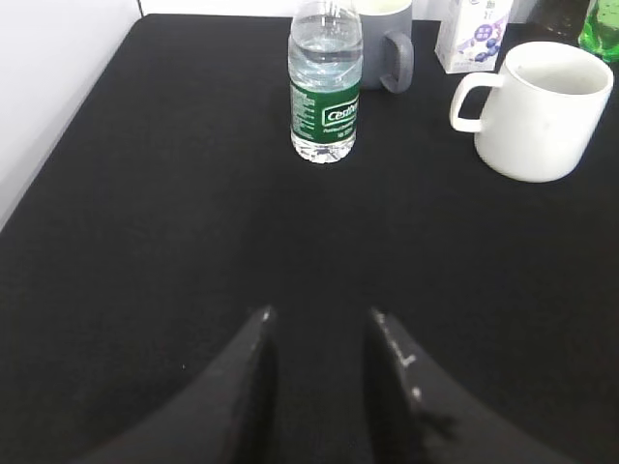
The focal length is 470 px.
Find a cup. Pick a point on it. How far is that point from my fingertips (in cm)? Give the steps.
Where the fingertips would meet: at (320, 356), depth ≈ 12.0 cm
Cup: at (545, 105), depth ≈ 36.5 cm
Ahead = object depth - fingertip depth = 36.5 - 12.0 = 24.5 cm
Right of the fingertips ≈ 17.6 cm
Down from the fingertips ≈ -11.9 cm
Distance = sqrt(ahead^2 + right^2 + down^2) = sqrt(24.5^2 + 17.6^2 + (-11.9)^2) = 32.4 cm
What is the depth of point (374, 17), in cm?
44.1
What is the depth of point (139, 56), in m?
0.543
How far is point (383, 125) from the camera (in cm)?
46.1
